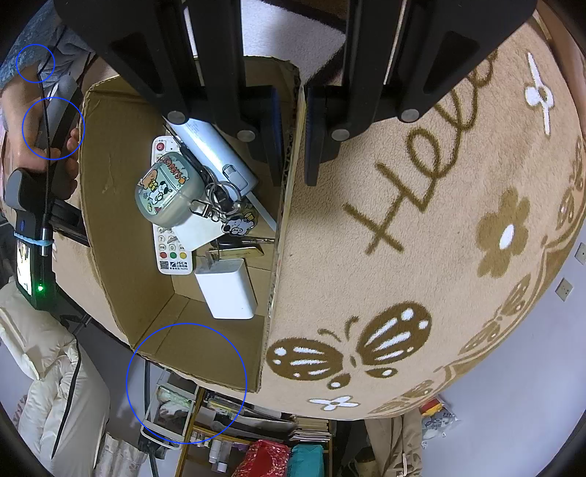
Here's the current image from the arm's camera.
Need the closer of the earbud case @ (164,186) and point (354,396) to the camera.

the earbud case @ (164,186)

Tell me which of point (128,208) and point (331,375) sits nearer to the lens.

point (128,208)

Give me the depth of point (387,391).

0.343 m

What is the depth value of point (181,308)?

0.242 m

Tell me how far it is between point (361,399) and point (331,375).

0.137 m

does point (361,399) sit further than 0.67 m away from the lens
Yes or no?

no

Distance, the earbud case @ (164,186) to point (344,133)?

0.139 m

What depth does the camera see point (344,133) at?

0.077 m

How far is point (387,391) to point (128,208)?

0.499 m

